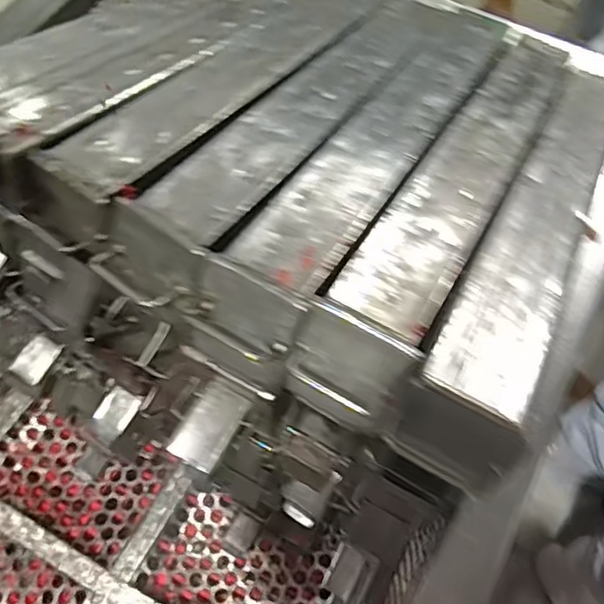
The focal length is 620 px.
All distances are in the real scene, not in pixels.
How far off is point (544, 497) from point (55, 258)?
3.773 ft

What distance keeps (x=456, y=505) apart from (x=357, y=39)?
0.614 metres

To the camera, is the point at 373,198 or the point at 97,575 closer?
the point at 373,198

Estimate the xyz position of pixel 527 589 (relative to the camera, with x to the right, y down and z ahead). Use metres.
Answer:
(0.493, 0.628, 1.344)

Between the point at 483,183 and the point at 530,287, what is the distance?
0.161 meters

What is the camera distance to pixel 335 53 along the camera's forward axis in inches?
32.52

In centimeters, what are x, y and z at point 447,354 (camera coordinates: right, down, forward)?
(12.5, 4.5, 52.6)

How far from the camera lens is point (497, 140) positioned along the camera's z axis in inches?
29.29

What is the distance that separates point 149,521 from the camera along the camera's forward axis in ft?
4.106

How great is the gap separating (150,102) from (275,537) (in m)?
0.885

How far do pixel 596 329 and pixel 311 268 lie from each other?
1.318 metres

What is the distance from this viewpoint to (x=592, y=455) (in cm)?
109.0

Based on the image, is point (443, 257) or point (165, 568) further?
point (165, 568)

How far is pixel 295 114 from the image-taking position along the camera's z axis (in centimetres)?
75.2

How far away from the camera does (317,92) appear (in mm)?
780

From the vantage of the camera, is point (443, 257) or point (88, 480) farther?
point (88, 480)

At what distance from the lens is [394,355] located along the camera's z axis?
21.53 inches

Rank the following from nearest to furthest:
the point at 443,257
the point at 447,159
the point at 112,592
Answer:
the point at 443,257, the point at 447,159, the point at 112,592

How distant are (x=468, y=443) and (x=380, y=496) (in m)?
0.211

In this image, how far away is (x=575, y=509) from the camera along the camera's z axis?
1.446 metres

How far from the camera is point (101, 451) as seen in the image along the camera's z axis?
130.5 cm

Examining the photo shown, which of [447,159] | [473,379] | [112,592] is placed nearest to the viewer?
[473,379]

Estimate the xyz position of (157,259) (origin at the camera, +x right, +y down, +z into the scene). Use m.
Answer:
(-0.144, -0.043, 0.617)
